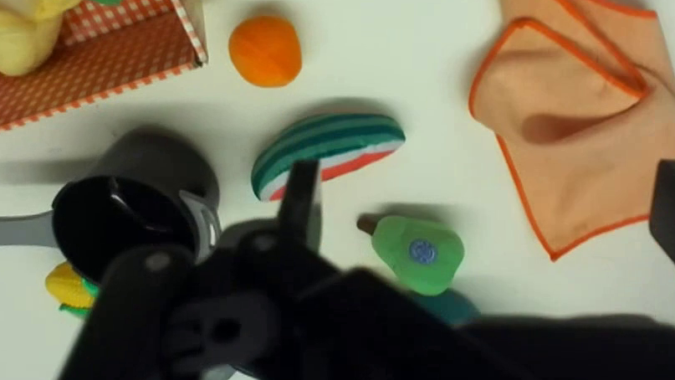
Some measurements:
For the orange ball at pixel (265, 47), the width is 5.1 centimeters.
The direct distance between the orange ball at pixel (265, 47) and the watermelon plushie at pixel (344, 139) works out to 9.5 centimeters.
